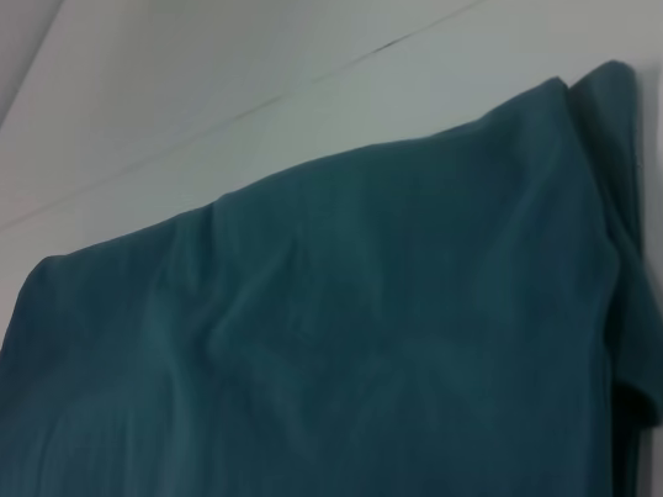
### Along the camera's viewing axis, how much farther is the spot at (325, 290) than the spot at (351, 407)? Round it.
5cm

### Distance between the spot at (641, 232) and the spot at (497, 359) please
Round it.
8cm

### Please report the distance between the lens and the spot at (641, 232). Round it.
30cm

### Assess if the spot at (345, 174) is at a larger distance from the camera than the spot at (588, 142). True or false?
true

